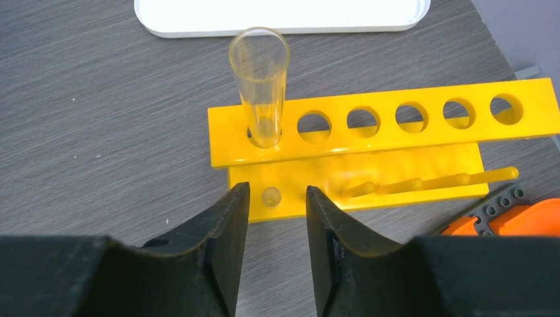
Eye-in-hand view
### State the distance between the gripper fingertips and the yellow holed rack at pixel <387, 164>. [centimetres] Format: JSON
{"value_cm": 14.6}

